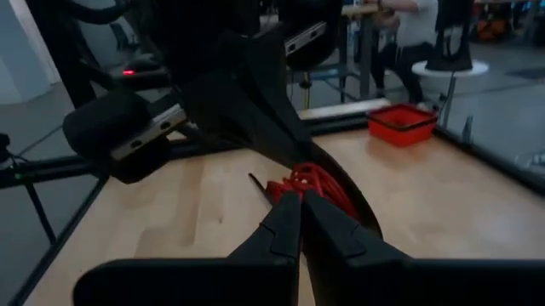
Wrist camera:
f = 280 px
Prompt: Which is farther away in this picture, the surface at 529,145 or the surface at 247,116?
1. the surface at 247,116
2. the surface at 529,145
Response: 2

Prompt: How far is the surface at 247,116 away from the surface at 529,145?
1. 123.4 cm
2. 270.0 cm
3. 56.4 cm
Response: 2

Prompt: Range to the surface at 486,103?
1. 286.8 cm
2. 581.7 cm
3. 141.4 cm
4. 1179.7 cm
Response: 1

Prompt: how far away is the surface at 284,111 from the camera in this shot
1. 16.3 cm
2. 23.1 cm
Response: 1

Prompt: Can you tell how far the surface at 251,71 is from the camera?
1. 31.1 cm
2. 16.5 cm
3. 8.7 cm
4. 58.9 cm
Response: 2

